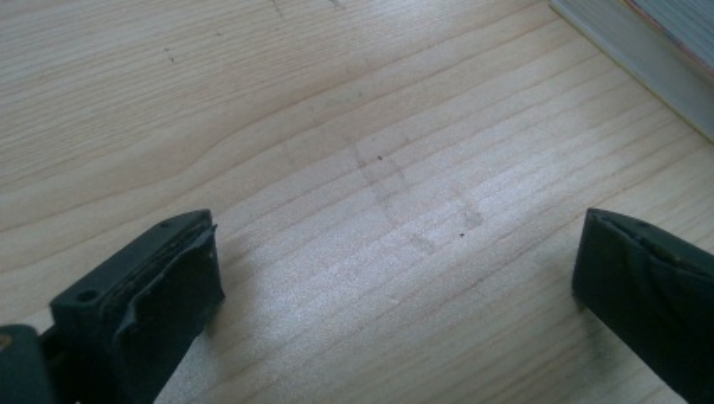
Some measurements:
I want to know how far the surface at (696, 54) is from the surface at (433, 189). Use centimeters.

8.4

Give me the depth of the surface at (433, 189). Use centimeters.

10.8

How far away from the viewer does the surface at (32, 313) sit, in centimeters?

9.6

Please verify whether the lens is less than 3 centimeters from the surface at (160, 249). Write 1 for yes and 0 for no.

0

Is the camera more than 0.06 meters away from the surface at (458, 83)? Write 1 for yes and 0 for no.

1

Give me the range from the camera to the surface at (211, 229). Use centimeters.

8.2

